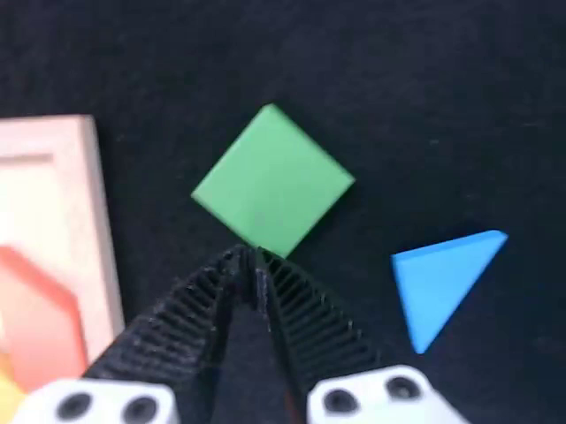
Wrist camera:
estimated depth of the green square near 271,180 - 0.12 metres.
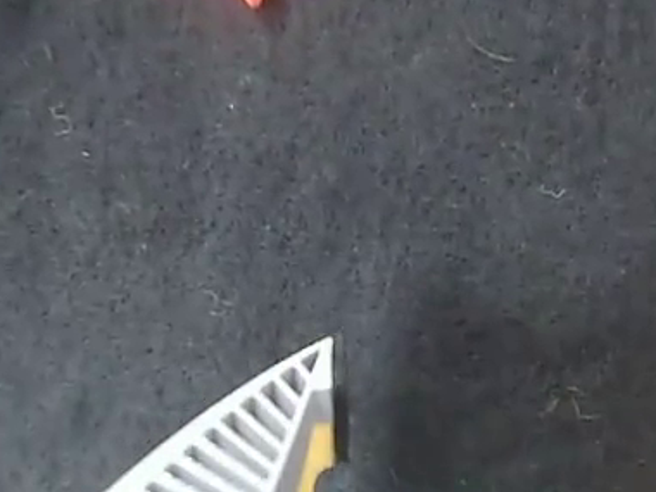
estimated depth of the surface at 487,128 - 0.14 metres.
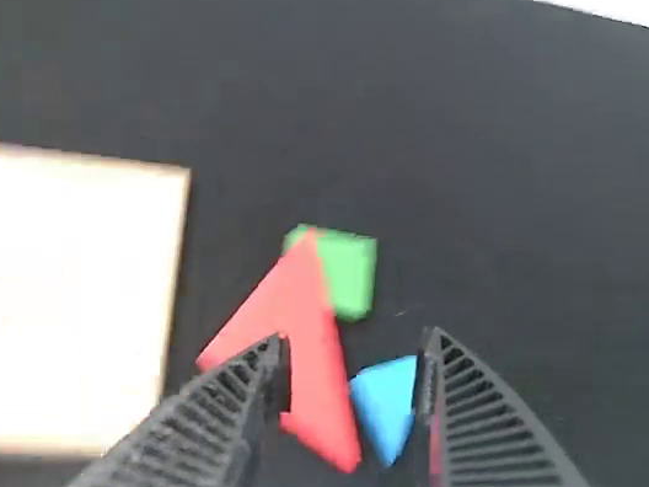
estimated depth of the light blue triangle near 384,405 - 0.20 metres.
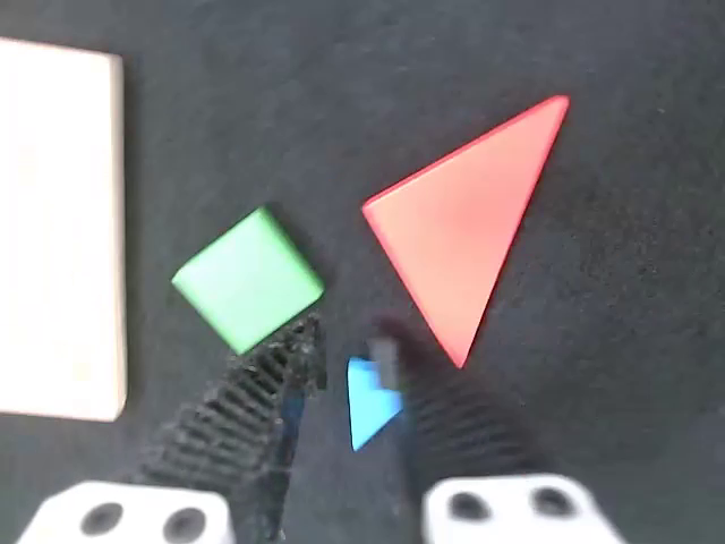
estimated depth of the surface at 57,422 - 0.20 metres.
